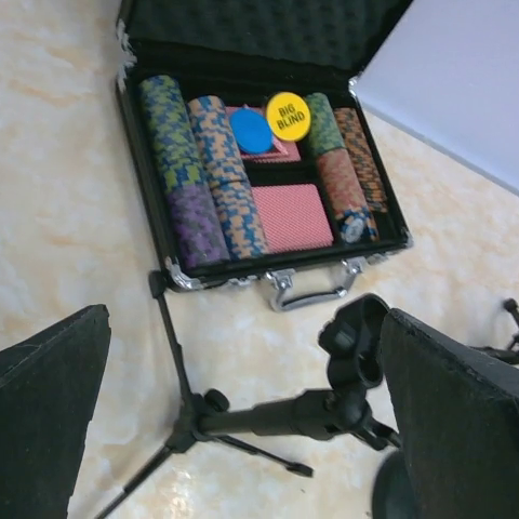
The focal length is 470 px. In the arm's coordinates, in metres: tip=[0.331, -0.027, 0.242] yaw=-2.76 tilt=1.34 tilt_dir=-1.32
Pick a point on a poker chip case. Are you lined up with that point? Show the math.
Poker chip case: at (240, 49)
Going straight down, the gripper lands at: (77, 405)
Offset right in the picture ≈ 0.095 m
Offset up in the picture ≈ 0.344 m
Picture right, in the arm's axes = (cos(yaw), sin(yaw)) = (cos(-2.76), sin(-2.76)) = (-0.928, -0.372)
Picture up, in the arm's axes = (-sin(yaw), cos(yaw)) = (0.372, -0.928)
Move = offset right × picture right + offset up × picture up = 0.095 × (-0.928, -0.372) + 0.344 × (0.372, -0.928) = (0.040, -0.355) m
Target = tip + move = (0.331, -0.027) + (0.040, -0.355) = (0.371, -0.382) m
Distance to move = √(0.040² + (-0.355)²) = 0.357 m
Lined up (within 0.02 m)? 0.357 ≥ 0.02, so no
